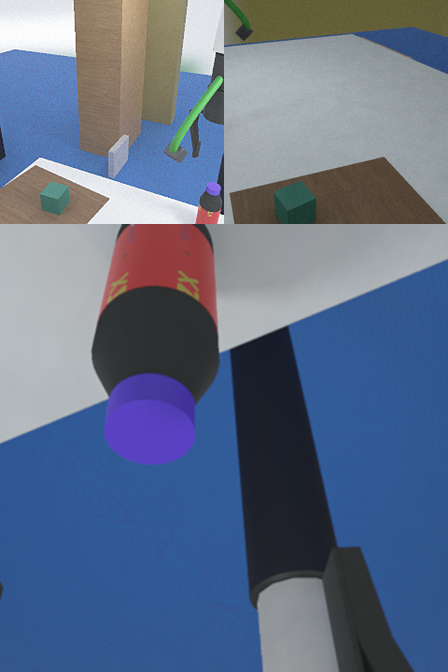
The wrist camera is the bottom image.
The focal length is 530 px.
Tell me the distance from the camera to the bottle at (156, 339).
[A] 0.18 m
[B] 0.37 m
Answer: A
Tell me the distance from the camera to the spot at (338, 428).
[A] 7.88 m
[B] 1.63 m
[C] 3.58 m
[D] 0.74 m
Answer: B
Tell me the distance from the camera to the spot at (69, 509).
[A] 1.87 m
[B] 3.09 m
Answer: A
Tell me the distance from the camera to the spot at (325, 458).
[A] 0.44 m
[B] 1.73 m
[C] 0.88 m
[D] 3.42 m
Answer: B
